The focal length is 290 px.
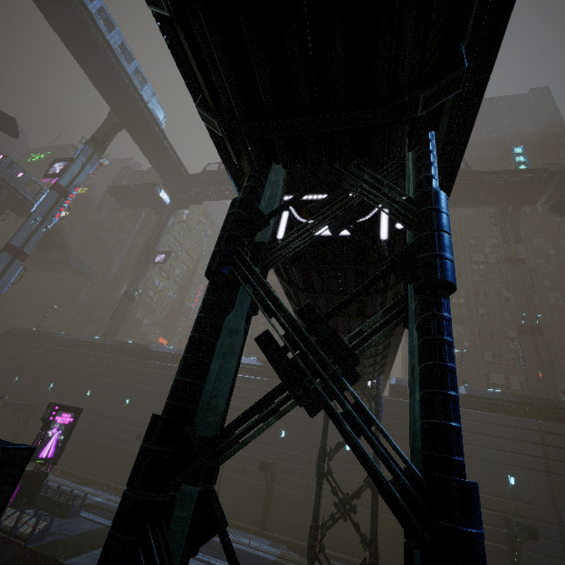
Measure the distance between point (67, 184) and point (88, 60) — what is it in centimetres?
1465

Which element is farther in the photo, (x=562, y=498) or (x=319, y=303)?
(x=562, y=498)

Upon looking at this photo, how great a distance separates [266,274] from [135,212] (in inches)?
2830

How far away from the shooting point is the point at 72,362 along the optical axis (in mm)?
37007

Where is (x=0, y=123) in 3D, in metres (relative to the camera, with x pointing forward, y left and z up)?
(38.19, 36.73, 20.68)

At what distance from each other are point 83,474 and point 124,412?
20.7ft

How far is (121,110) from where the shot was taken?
39395 mm

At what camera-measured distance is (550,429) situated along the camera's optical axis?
74.9ft

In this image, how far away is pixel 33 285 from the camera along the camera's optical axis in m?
65.0

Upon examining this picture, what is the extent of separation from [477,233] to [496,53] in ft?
175

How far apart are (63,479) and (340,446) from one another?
27442mm

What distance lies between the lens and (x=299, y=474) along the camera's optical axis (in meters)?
25.3

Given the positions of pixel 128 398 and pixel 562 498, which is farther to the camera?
pixel 128 398

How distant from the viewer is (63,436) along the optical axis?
1934 centimetres

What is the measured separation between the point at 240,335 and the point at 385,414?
26484 mm

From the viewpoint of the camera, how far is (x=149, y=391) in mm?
32540

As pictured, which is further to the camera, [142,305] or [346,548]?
[142,305]

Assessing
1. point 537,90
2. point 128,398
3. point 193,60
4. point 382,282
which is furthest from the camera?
point 537,90

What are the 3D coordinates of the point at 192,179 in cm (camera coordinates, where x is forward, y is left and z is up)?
(4862, 1503, 1714)

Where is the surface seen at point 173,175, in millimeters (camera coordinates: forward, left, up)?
(48089, 17994, 17689)

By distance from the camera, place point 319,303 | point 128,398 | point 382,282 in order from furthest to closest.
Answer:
1. point 128,398
2. point 319,303
3. point 382,282

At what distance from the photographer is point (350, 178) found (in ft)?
14.4

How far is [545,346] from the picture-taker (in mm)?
29586
